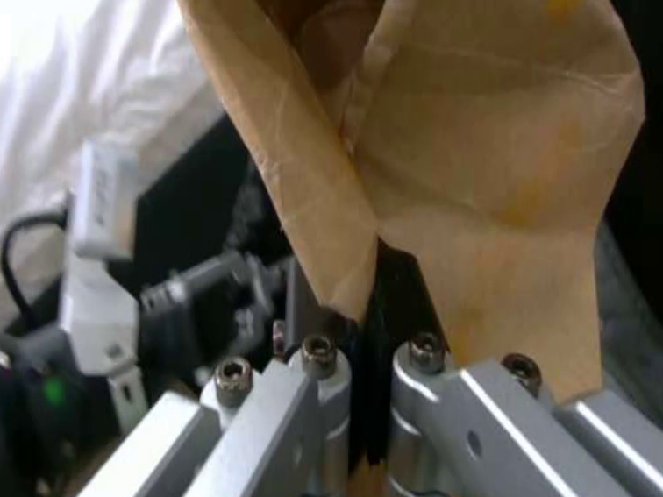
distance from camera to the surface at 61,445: 179 millimetres.
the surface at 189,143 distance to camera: 539 millimetres.
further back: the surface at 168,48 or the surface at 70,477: The surface at 168,48.
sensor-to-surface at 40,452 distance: 176 millimetres.
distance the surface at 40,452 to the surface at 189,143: 403 millimetres.
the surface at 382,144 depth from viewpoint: 156 millimetres.
